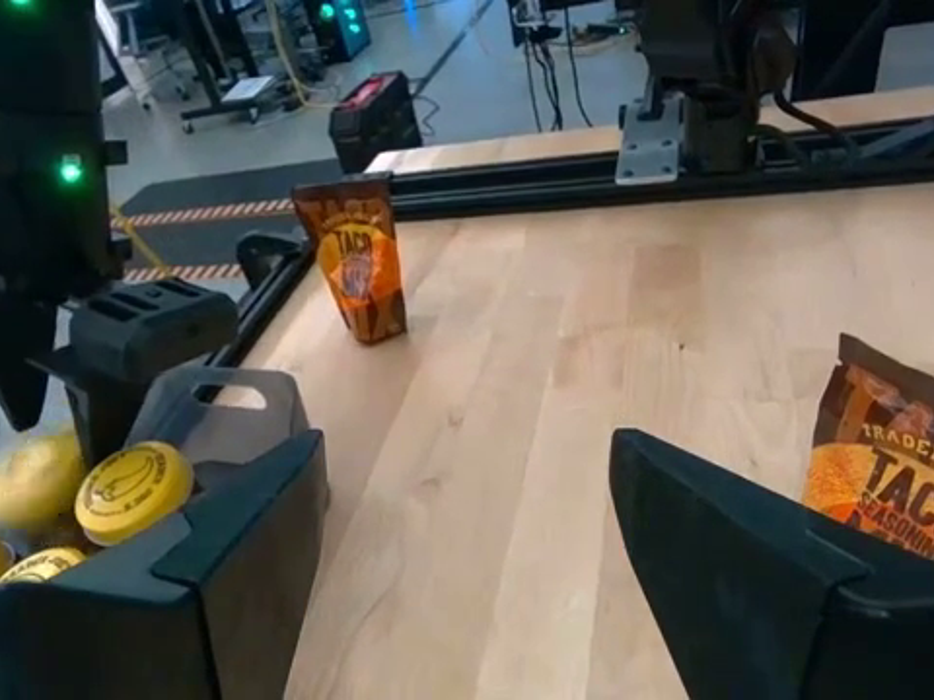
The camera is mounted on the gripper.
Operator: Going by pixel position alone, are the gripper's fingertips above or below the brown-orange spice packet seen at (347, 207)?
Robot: below
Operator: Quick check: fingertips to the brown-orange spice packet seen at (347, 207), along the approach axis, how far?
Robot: 356 mm
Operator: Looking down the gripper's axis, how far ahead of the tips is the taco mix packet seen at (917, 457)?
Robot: 87 mm
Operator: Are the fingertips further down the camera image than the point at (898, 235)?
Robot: yes
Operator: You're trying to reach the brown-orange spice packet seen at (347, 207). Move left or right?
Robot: left
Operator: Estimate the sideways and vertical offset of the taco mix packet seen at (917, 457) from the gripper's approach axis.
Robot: 159 mm to the right; 47 mm down
